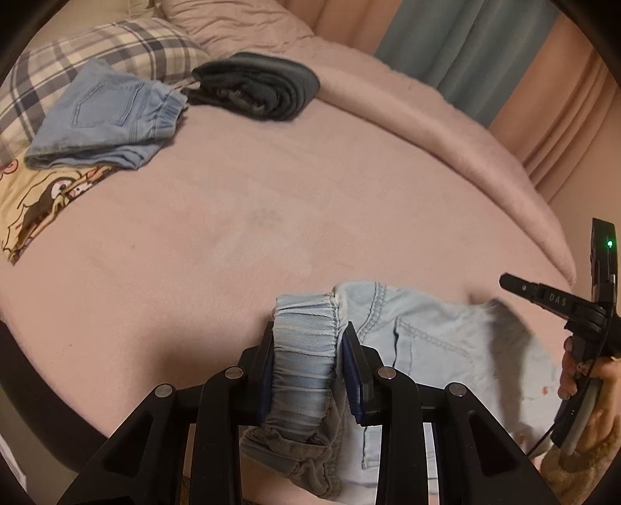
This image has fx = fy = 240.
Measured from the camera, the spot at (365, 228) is 27 centimetres away.
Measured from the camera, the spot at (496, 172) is 49 centimetres away.
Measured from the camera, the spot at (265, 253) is 21 centimetres away.
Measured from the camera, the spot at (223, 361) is 15 centimetres away.
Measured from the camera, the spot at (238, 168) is 26 centimetres away.
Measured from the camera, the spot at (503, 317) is 21 centimetres away.
